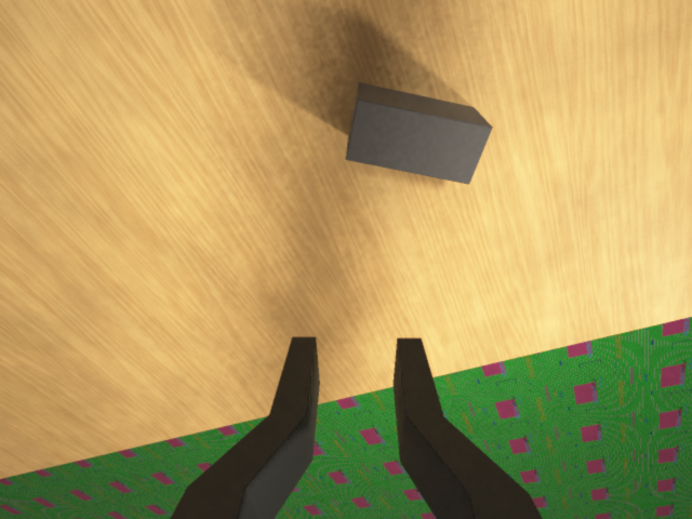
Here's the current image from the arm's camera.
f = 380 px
Less than 30 centimetres between the lens and the block at (416, 134)? Yes or no?
Answer:
yes
What distance separates the surface at (582, 355) from the block at (416, 134), in cm? Tell me briefly.
Answer:
About 180.6 centimetres apart.
Is the surface at (247, 146) farther from the camera than the surface at (381, 109), or is it the other way around? Tell me briefly.
Answer:
Probably the surface at (247, 146).
Now determine: the surface at (375, 333) or the surface at (641, 338), which is farther from the camera? Answer in a sentence.
Answer:
The surface at (641, 338) is deeper.
Which object lies further away from the lens, the surface at (122, 83) or the surface at (582, 355)? Tell me briefly.
Answer:
The surface at (582, 355), I'd say.
